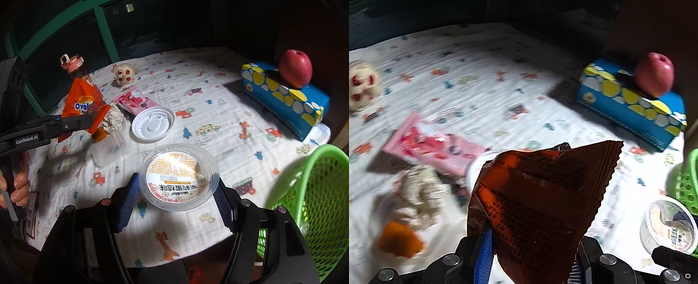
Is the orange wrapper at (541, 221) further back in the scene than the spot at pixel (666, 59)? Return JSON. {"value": false}
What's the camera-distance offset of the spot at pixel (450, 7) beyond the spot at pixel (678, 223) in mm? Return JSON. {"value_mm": 421}
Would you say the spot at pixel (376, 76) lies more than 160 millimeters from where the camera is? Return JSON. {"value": true}
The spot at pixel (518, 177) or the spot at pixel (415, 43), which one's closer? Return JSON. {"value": "spot at pixel (518, 177)"}
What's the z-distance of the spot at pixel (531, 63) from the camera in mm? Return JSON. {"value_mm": 546}
